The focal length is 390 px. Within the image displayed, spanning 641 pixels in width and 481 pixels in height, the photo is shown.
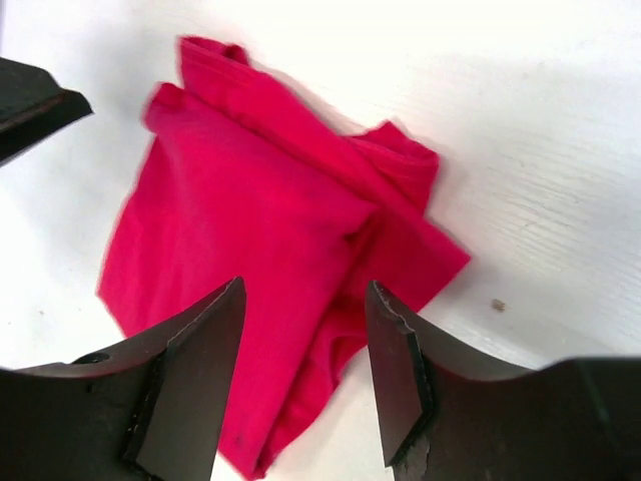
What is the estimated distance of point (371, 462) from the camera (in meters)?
0.223

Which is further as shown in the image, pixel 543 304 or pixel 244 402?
pixel 244 402

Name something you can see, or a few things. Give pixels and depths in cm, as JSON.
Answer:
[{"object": "red t-shirt", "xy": [251, 252], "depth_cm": 22.8}]

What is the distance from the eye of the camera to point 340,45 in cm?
22.9

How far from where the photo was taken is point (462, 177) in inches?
7.48

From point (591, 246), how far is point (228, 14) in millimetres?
274

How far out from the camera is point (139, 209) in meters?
0.297

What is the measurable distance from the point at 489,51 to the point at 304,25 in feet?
0.386

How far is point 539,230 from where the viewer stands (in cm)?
17.1

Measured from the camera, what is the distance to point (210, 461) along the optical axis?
0.357ft

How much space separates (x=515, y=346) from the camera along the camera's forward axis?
0.584 ft

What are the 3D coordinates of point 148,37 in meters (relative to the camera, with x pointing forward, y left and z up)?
(0.341, 0.151, 0.184)

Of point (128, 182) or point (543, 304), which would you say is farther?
point (128, 182)

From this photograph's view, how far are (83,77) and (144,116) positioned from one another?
201 millimetres

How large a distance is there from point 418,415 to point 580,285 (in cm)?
12.6

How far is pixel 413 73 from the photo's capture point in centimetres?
20.3

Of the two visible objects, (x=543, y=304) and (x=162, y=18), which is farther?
(x=162, y=18)

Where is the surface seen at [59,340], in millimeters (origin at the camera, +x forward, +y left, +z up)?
(464, 313, -112)
